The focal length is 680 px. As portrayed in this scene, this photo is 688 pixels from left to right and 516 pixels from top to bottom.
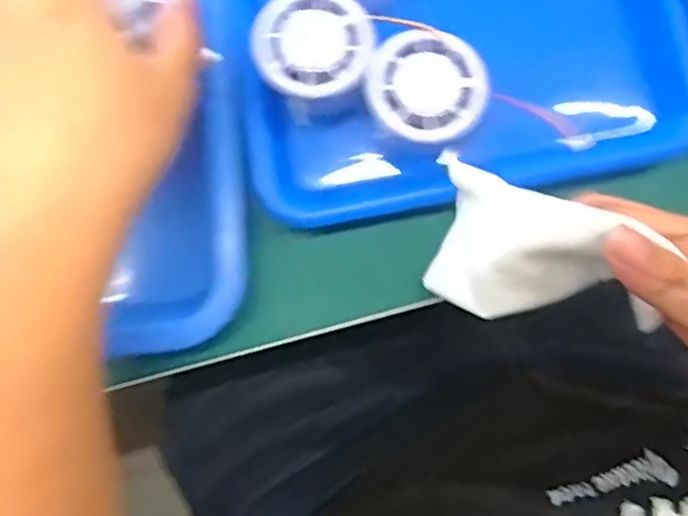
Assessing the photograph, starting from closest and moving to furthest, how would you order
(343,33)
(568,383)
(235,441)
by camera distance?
1. (343,33)
2. (568,383)
3. (235,441)

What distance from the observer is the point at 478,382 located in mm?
455

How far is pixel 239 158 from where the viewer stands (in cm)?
35.7

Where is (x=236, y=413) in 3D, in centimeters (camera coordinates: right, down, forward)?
(-7.5, 10.7, 50.0)

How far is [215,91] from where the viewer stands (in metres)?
0.35

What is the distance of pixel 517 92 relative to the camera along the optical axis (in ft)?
1.53

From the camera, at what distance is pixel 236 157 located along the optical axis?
14.06 inches

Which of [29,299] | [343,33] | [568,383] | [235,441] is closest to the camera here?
[29,299]

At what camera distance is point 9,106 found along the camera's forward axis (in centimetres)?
25.1

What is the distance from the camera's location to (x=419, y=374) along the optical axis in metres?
0.47

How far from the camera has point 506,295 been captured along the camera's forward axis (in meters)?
0.32

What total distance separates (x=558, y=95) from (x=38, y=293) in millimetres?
341

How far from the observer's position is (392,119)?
32.8 centimetres

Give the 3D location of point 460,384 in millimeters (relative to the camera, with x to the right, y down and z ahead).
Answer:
(78, 82, 457)

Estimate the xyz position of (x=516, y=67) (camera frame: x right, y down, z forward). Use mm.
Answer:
(122, -134, 462)

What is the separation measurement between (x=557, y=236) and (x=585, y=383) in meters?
0.18

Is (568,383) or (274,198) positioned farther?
(568,383)

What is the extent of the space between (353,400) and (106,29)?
0.30m

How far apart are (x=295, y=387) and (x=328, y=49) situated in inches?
9.93

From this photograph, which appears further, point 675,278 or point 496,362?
point 496,362

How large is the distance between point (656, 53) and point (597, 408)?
221mm

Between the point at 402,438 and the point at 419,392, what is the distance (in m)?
0.03
